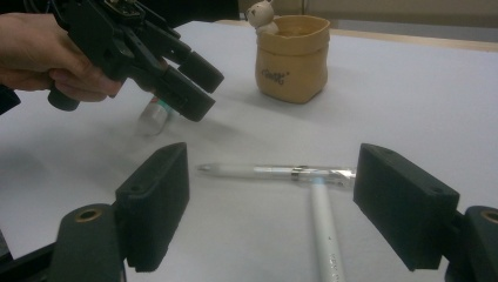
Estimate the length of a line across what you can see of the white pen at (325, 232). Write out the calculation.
True size ≈ 1.3 cm
Endpoints: (314, 234), (335, 231)
Size in the image = √((335 − 314)² + (234 − 231)²) = 21 px
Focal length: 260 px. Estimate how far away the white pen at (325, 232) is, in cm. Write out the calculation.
Distance from the camera = focal length × true size ÷ size in the image = 260 × 1.3 ÷ 21 = 16.1 cm
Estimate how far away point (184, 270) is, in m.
0.161
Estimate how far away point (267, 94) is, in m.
0.321
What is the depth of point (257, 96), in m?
0.320
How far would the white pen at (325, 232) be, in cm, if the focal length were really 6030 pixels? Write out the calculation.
Distance from the camera = focal length × true size ÷ size in the image = 6030 × 1.3 ÷ 21 = 373.3 cm
